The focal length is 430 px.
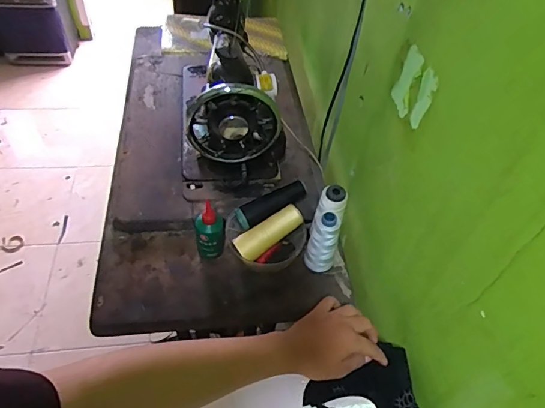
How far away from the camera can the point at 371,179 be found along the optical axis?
702mm

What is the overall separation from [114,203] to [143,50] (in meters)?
0.51

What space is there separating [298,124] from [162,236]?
14.11 inches

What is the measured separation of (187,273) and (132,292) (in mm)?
85

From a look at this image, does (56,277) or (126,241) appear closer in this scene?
(126,241)

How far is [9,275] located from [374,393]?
1.42 m

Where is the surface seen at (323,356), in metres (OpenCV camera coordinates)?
(0.056, 0.168, 0.469)

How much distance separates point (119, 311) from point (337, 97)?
0.49 meters

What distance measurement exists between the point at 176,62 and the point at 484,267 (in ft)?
2.83

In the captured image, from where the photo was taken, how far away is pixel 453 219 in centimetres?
46.5

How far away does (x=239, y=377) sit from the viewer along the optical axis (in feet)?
1.39

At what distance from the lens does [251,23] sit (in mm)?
1179

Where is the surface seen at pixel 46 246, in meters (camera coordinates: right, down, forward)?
(-0.830, 0.158, 1.564)

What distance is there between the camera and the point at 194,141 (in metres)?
0.64

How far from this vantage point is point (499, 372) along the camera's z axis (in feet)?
1.29

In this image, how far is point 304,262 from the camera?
67.8 centimetres

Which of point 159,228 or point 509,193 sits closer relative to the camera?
point 509,193

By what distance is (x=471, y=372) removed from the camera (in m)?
0.44

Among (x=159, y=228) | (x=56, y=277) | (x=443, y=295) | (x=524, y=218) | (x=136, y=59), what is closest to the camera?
(x=524, y=218)

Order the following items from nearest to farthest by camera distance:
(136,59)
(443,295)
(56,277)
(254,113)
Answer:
1. (443,295)
2. (254,113)
3. (136,59)
4. (56,277)

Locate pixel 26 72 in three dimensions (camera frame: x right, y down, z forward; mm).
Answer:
(-1412, -757, 2447)

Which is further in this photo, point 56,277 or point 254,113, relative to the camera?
point 56,277

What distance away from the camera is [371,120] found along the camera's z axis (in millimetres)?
687
